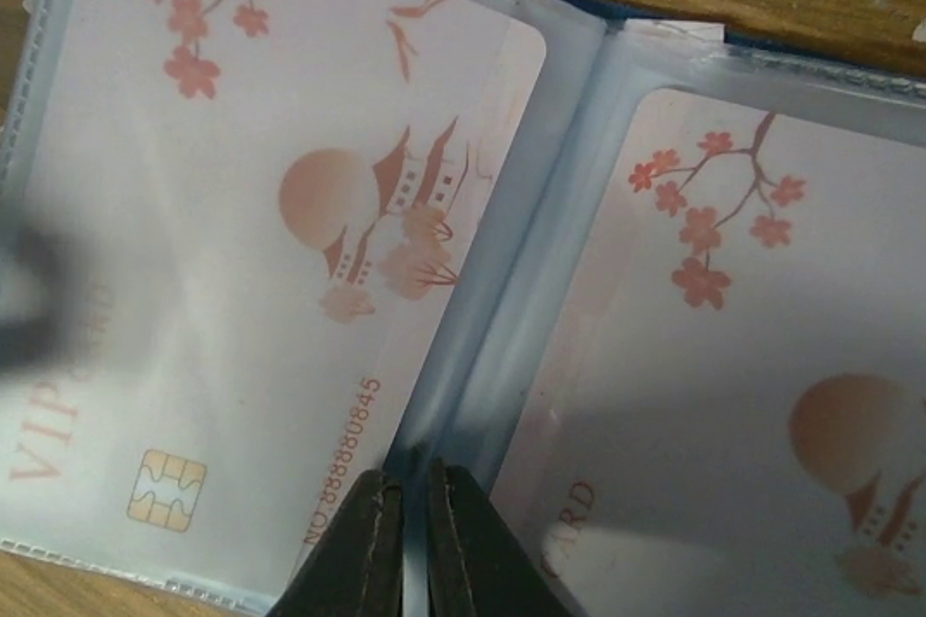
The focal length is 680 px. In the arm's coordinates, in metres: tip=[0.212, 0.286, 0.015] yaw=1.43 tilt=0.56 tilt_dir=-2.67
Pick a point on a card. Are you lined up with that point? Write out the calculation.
Card: at (280, 123)
Going straight down, the gripper lands at: (415, 506)
Offset right in the picture ≈ -0.011 m
Offset up in the picture ≈ 0.051 m
Picture right, in the arm's axes = (cos(yaw), sin(yaw)) = (cos(1.43), sin(1.43)) = (0.140, 0.990)
Picture up, in the arm's axes = (-sin(yaw), cos(yaw)) = (-0.990, 0.140)
Move = offset right × picture right + offset up × picture up = -0.011 × (0.140, 0.990) + 0.051 × (-0.990, 0.140) = (-0.052, -0.004) m
New position = tip + move = (0.212, 0.286) + (-0.052, -0.004) = (0.160, 0.282) m
Length of the move = √((-0.052)² + (-0.004)²) = 0.052 m
Lined up (within 0.02 m)? 0.052 ≥ 0.02, so no
